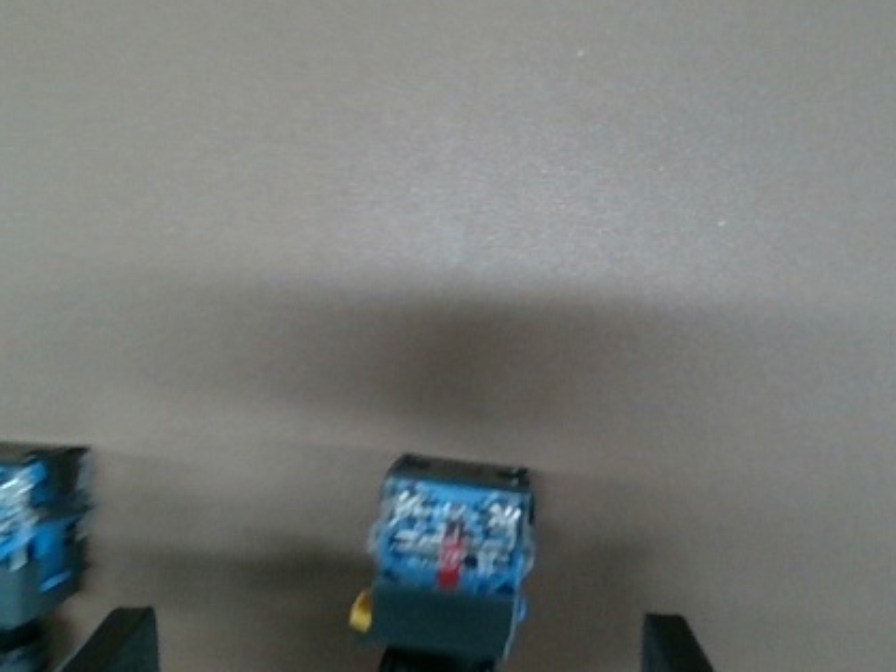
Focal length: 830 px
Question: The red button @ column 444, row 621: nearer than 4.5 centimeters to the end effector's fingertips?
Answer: yes

